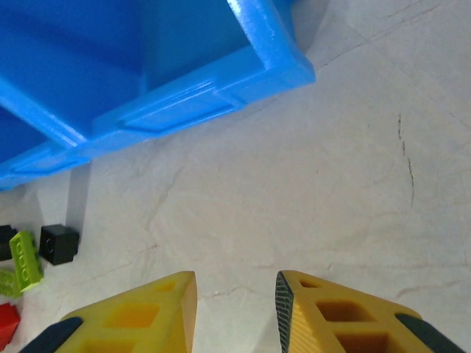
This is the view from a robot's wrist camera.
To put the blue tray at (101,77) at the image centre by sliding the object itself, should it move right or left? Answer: right
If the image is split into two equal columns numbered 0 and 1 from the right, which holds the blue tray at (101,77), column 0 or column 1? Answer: column 1
